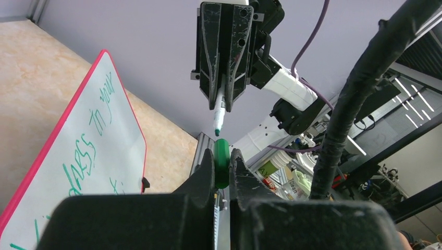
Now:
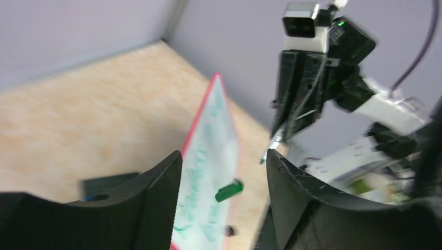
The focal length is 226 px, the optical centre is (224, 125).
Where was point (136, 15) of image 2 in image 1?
out of view
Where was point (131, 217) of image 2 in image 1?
on the gripper
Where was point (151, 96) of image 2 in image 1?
[10, 85]
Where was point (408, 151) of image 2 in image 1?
[306, 126]
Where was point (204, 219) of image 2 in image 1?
hidden
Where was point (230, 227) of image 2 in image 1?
hidden
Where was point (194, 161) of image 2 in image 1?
[75, 154]
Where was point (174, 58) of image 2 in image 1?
[49, 42]
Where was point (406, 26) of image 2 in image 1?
[290, 17]
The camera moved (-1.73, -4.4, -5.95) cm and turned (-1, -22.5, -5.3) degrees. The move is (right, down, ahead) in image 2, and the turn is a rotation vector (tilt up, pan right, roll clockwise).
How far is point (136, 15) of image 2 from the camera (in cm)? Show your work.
Same point in image 1: out of view, so can't triangulate
Depth: about 74.9 cm
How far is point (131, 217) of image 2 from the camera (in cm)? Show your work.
Same point in image 1: it moves with the camera, so can't triangulate
Depth: about 6.5 cm
